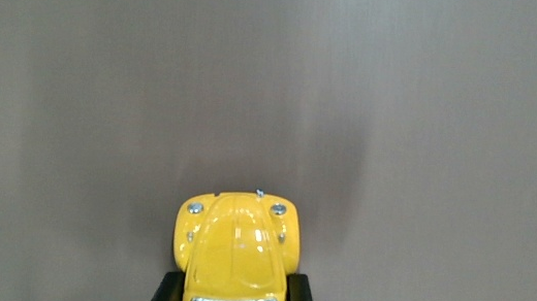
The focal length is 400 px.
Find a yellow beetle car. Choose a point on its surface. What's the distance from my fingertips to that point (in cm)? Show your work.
Where the fingertips would meet: at (238, 296), depth ~ 16.4 cm
Yellow beetle car: at (235, 239), depth ~ 13.9 cm
Ahead = object depth - fingertip depth = 13.9 - 16.4 = -2.5 cm
Right of the fingertips ~ 0.1 cm
Down from the fingertips ~ -2.9 cm
Straight-line distance = sqrt(ahead**2 + right**2 + down**2) = sqrt((-2.5)**2 + 0.1**2 + (-2.9)**2) = 3.8 cm
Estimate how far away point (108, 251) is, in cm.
16.3
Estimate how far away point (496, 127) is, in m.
0.163
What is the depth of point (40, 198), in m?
0.162
